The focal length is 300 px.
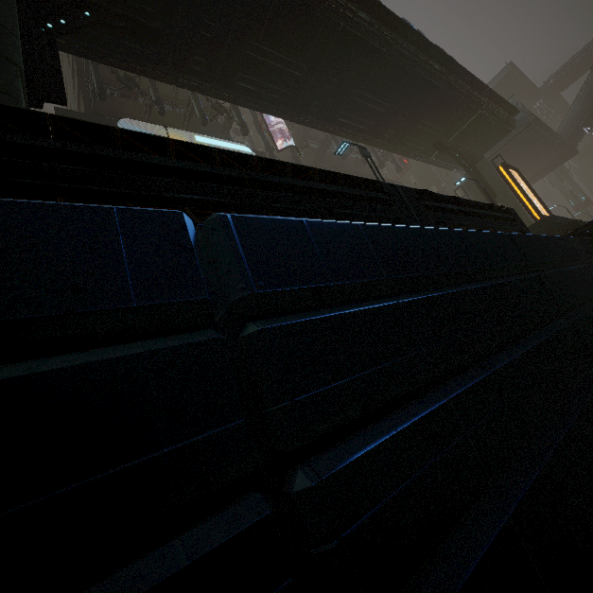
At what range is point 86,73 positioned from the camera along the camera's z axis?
18.0 metres

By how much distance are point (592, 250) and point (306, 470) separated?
41.1 ft

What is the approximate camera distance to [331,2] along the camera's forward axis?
11504mm

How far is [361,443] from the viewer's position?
2.04 m

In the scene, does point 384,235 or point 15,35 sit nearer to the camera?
point 384,235

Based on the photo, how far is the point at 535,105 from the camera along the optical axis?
170 ft

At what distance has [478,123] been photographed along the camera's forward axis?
2126cm

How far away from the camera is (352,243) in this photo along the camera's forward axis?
3.00 m

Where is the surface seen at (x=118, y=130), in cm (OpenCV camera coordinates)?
(-168, -157, 284)

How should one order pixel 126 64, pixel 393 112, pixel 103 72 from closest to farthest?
pixel 126 64
pixel 393 112
pixel 103 72

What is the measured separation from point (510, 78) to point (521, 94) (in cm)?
630

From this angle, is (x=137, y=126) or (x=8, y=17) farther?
(x=137, y=126)

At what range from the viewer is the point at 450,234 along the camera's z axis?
4.38 metres

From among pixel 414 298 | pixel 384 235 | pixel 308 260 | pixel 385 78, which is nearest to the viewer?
pixel 308 260

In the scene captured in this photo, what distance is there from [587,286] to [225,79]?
1414 centimetres

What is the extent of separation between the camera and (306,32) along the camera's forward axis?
11968 millimetres

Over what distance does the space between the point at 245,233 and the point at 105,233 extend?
924 mm

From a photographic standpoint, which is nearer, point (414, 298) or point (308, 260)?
point (308, 260)

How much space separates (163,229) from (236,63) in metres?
13.5

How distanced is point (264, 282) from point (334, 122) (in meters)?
17.3

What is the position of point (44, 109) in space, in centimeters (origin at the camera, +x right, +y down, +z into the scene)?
(-5628, -4187, 6709)

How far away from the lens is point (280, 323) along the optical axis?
6.91ft

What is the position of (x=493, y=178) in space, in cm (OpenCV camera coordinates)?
(1396, -843, 2160)
